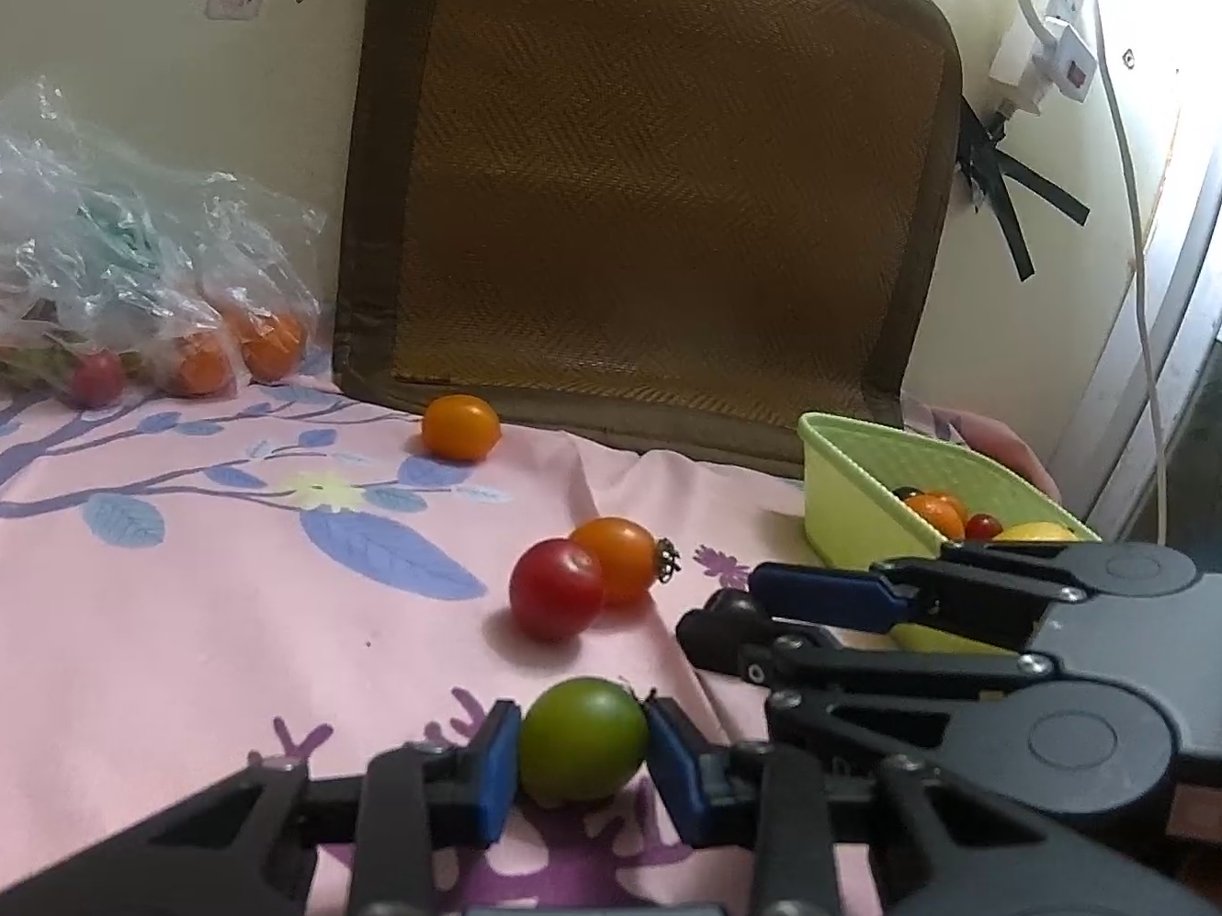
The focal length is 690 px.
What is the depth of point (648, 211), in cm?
35.0
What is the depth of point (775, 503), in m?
0.33
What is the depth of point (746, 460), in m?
0.37
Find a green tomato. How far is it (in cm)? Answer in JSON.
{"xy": [584, 740], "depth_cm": 13.4}
